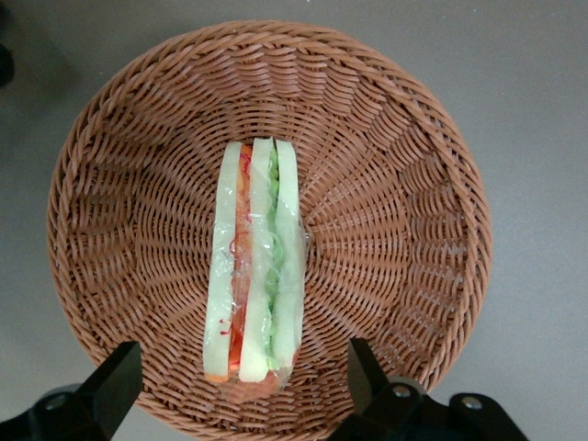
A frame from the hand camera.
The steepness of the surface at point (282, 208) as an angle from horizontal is 47 deg.
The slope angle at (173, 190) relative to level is 2 deg.
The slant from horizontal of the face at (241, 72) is 64 deg.
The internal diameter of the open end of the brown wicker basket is 26.9cm.
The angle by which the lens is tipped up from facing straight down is 11 deg.
